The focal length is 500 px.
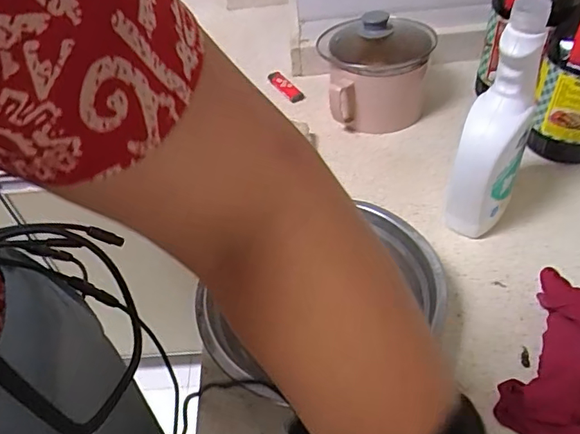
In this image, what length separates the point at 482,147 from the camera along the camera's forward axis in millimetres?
515

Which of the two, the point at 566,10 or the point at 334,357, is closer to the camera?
the point at 334,357

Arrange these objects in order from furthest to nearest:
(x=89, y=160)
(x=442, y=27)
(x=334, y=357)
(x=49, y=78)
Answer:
(x=442, y=27), (x=334, y=357), (x=89, y=160), (x=49, y=78)

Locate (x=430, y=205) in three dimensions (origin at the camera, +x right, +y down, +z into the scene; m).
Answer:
(0.173, -0.014, 0.615)

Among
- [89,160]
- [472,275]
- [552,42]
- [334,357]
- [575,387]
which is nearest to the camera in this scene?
[89,160]

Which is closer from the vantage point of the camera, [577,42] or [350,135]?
[577,42]

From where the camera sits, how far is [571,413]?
40.6cm

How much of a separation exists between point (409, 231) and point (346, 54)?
368 mm

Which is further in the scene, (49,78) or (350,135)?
(350,135)

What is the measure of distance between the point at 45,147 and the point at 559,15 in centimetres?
67.6

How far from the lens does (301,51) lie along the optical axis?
0.796m

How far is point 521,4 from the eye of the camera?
44.5 cm

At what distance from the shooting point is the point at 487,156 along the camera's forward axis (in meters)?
0.508

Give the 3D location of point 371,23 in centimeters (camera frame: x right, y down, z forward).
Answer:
(11.3, -26.9, 69.1)

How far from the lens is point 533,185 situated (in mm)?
628

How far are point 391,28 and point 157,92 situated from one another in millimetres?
628

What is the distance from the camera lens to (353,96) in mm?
698

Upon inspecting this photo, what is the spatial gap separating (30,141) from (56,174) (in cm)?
2.1

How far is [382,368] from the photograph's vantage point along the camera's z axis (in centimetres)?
20.8

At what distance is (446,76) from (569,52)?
0.301 m

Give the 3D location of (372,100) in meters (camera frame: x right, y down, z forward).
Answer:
(0.118, -0.166, 0.710)

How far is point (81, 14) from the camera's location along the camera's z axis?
0.138 m

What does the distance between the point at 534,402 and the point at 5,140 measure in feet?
1.419
